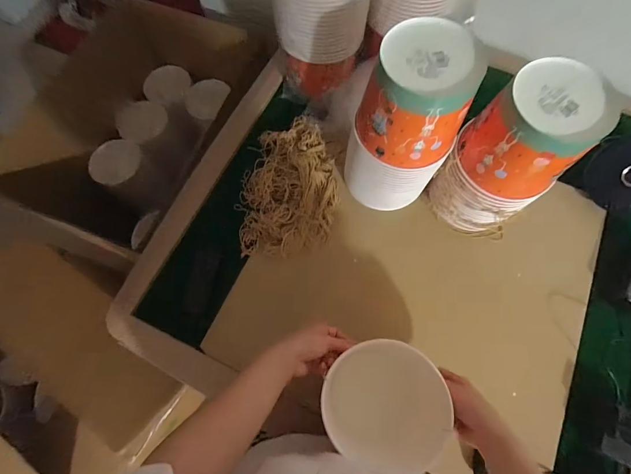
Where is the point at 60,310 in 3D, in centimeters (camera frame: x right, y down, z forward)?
(-67.4, 19.3, 86.2)

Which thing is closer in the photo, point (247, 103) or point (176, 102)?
point (247, 103)

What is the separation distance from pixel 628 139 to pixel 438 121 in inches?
17.28

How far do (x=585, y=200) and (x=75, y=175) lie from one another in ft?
4.06

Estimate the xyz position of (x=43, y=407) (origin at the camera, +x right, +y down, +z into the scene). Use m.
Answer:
(-0.678, 0.425, 0.812)

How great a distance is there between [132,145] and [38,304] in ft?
1.64

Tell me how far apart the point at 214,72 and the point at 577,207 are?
108.0 centimetres

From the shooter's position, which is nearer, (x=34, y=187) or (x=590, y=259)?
(x=590, y=259)

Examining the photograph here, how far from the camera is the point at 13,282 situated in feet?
2.53

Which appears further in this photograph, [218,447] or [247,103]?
[247,103]

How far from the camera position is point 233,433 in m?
0.36

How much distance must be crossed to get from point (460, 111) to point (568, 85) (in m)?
0.15

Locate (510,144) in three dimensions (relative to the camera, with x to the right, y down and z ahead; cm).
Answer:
(25.6, -12.1, 42.8)

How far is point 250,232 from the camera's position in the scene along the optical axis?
2.049 feet

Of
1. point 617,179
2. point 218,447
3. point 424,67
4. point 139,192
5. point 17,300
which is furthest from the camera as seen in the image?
point 139,192

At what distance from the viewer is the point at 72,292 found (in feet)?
2.90

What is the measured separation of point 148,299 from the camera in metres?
0.59

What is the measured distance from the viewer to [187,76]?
110.3 cm

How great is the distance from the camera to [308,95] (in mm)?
683

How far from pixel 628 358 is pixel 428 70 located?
0.61 metres

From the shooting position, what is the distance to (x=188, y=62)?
3.565 ft

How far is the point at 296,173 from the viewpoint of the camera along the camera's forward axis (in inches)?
24.66

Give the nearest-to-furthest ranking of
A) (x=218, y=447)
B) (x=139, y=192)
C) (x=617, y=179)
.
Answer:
(x=218, y=447), (x=617, y=179), (x=139, y=192)
